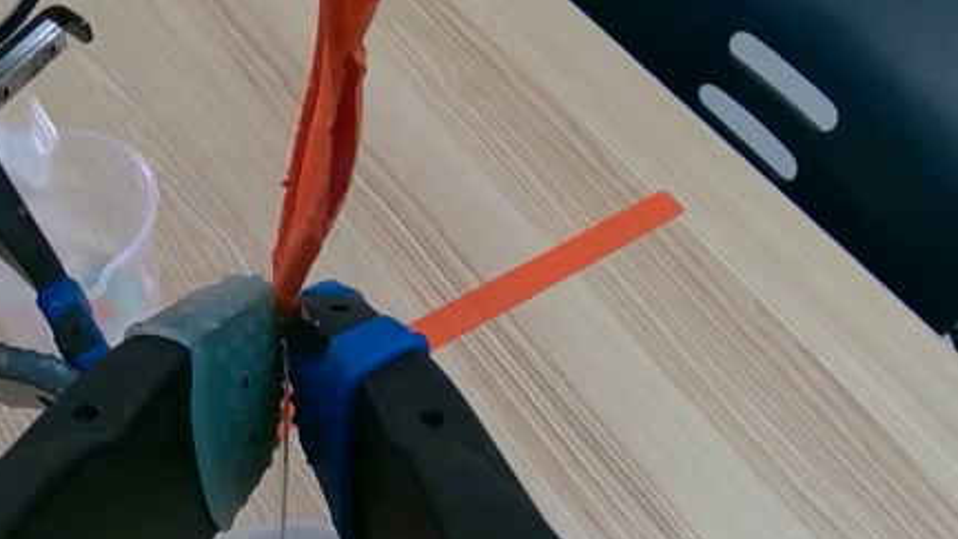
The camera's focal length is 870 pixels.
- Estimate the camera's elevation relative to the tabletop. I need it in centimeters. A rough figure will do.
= 40
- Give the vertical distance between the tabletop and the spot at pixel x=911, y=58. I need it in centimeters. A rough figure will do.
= 2
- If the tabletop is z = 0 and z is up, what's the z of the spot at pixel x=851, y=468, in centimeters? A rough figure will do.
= 0
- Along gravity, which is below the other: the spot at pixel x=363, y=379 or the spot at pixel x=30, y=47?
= spot at pixel x=30, y=47
